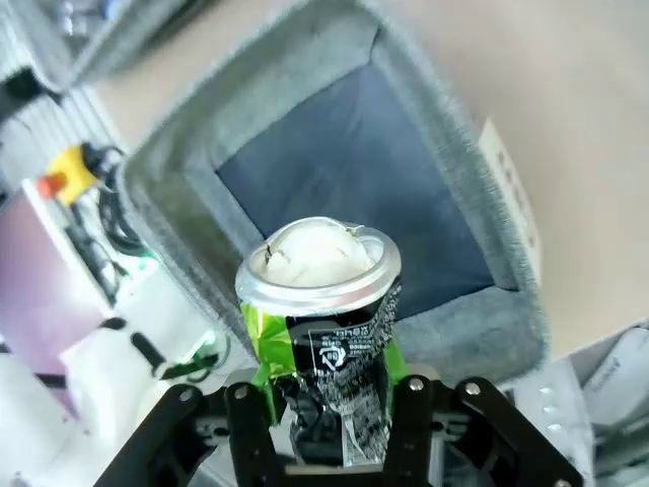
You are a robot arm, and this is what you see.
How far back from the lens is the point at <355, 164>? about 0.272 metres
How far is the point at <480, 297> from where the picture was taken? about 0.289 metres
how far away is the point at <593, 21> from the point at <480, 297> about 0.245 metres
please estimate depth for the point at <498, 272> about 0.273 metres
How far off is the point at <296, 366> from the point at <248, 441>? about 0.039 metres
